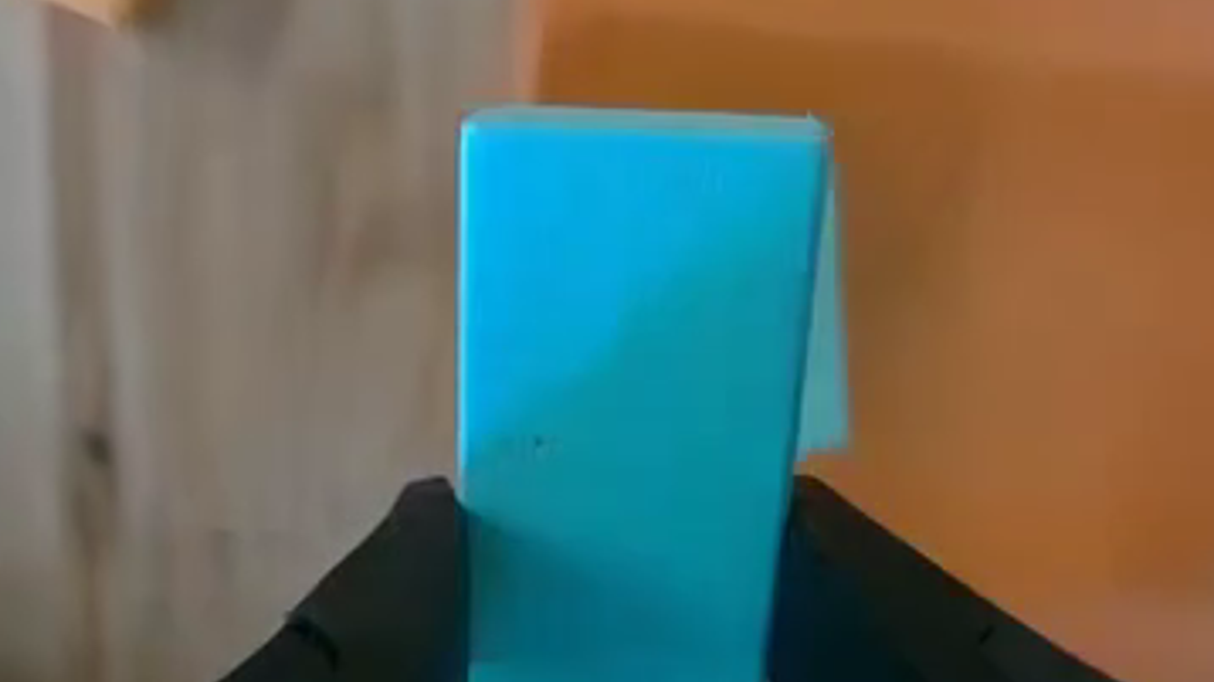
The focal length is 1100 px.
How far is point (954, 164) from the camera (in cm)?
21.7
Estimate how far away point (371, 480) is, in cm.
21.6
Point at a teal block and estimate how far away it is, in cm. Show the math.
Pixel: (639, 215)
Endpoints: (458, 430), (797, 444)
Size in pixels = sqrt((797 - 458)^2 + (444 - 430)^2) = 339 px
Physical size ≈ 2.8 cm
Depth = focal length * physical size / size in pixels = 1100 * 2.8 / 339 = 9.1 cm
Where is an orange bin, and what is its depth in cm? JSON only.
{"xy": [1212, 157], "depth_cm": 22.3}
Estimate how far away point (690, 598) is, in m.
0.10
